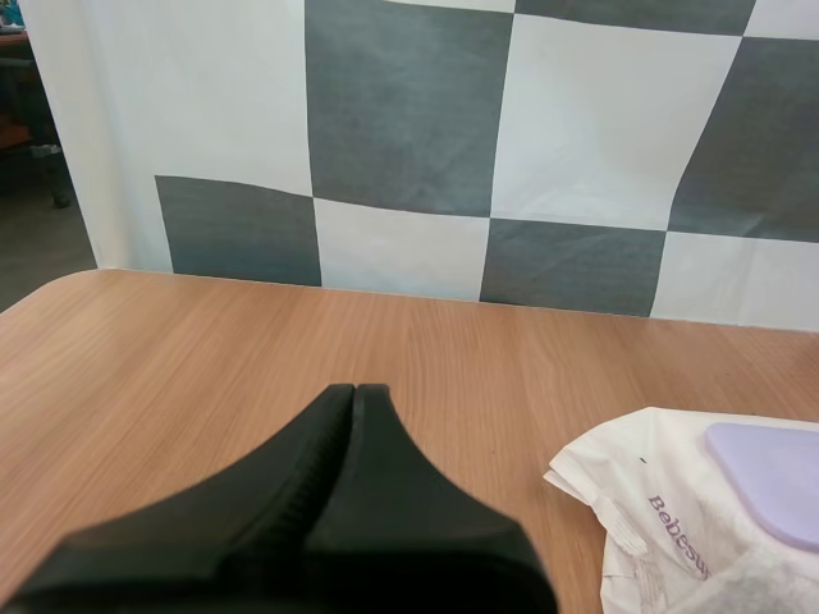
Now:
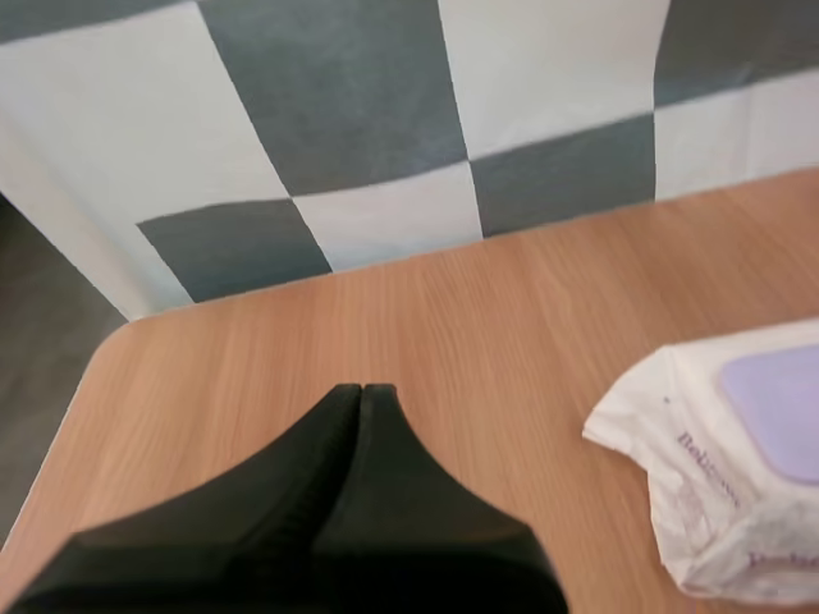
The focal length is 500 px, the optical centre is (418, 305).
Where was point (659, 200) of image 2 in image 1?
[653, 317]
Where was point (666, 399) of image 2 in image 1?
[641, 459]
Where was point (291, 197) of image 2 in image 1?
[313, 197]
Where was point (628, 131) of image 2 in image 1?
[640, 241]
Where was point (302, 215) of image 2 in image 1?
[316, 219]
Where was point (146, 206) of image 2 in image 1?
[172, 163]
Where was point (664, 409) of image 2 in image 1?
[639, 467]
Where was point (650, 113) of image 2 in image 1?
[663, 231]
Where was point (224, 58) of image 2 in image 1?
[307, 46]
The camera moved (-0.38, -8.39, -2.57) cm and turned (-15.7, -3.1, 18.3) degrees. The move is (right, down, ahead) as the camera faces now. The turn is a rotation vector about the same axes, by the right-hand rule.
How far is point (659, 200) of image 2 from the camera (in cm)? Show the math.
In image 1: (653, 317)
Lens distortion: small
Without the rotation = (653, 317) rotated by (15.7, 3.1, -18.3) degrees = (669, 91)
Disparity in y = 91 - 200 = -109 px
Pixels from centre = 91 - 305 = -214 px
Depth = (focal length · move down - pixels from centre · move ahead) / disparity = (500 · (-8.39) - (-214) · (-2.57)) / (-109) = (-4195 - 549.98) / (-109) = -4744.98 / (-109) = 43.5 cm
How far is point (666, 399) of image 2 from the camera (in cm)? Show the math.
In image 1: (641, 459)
Lens distortion: small
Without the rotation = (641, 459) rotated by (15.7, 3.1, -18.3) degrees = (683, 241)
Disparity in y = 241 - 399 = -158 px
Pixels from centre = 241 - 305 = -64 px
Depth = (focal length · move down - pixels from centre · move ahead) / disparity = (500 · (-8.39) - (-64) · (-2.57)) / (-158) = (-4195 - 164.48) / (-158) = -4359.48 / (-158) = 27.6 cm
